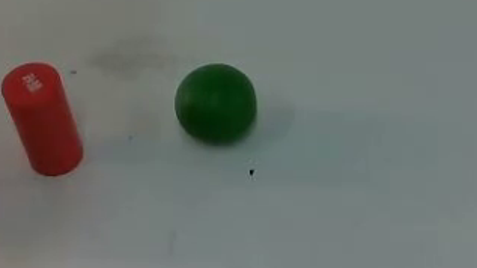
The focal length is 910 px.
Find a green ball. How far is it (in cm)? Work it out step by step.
Pixel: (214, 103)
Endpoints: (175, 103), (256, 103)
Span in the image = 256 − 175 = 81 px
Real span ≈ 4.4 cm
Distance = focal length × real span ÷ span in the image = 910 × 4.4 ÷ 81 = 49.4 cm
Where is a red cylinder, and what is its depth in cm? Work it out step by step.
Pixel: (33, 92)
Endpoints: (17, 130), (69, 108)
Span in the image = √((69 − 17)² + (130 − 108)²) = 56 px
Real span ≈ 2.8 cm
Distance = focal length × real span ÷ span in the image = 910 × 2.8 ÷ 56 = 45.5 cm
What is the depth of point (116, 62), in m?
0.553
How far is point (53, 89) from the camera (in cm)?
46.0
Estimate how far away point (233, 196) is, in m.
0.486
